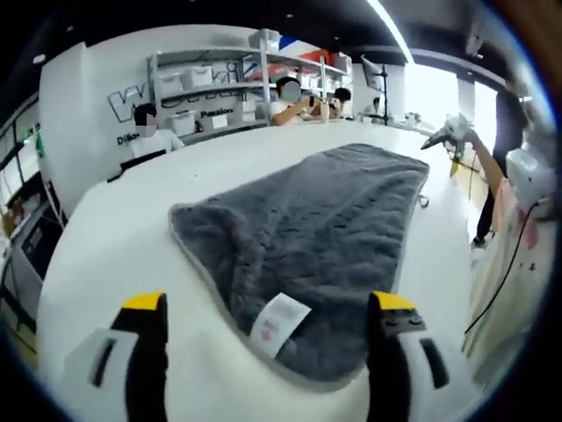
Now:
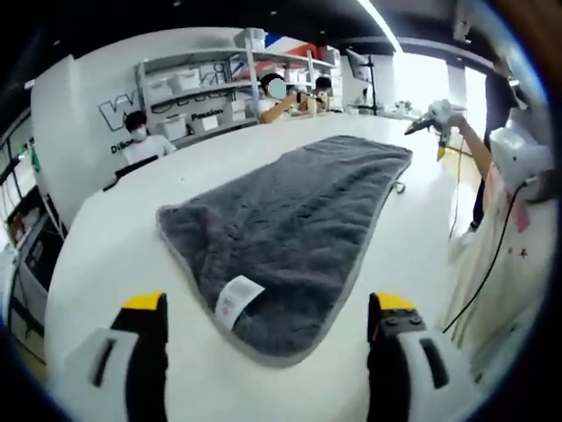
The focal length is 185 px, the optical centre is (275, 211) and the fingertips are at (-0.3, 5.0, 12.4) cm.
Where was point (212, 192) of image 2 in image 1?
[232, 193]
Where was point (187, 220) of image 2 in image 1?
[204, 221]
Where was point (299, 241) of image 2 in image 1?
[338, 253]
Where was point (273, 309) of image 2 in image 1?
[316, 328]
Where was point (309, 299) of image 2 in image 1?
[357, 318]
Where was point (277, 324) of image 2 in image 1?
[326, 348]
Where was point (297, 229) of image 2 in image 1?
[333, 239]
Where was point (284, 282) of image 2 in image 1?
[329, 300]
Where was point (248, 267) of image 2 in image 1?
[285, 282]
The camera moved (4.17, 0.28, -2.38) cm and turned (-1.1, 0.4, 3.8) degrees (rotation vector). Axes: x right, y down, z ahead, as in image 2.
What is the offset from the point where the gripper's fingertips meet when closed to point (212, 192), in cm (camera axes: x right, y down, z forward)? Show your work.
Same point in image 1: (232, 193)
Lens distortion: too large to triangulate
Depth by eye ≈ 34.5 cm
Right of the camera ≈ -12.2 cm
Down from the camera ≈ -3.5 cm
From the fingertips = (right, down, depth) − fingertips = (-12.2, -3.5, 34.5) − (-0.3, 5.0, 12.4) = (-11.9, -8.5, 22.1) cm
Is that point where the fingertips would close? no
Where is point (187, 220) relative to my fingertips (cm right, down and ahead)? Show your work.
Same point in image 1: (204, 221)
Lens distortion: too large to triangulate
Depth by eye ≈ 27.8 cm
Right of the camera ≈ -14.4 cm
Down from the camera ≈ 1.5 cm
From the fingertips = (right, down, depth) − fingertips = (-14.4, 1.5, 27.8) − (-0.3, 5.0, 12.4) = (-14.1, -3.5, 15.4) cm
Is that point where the fingertips would close? no
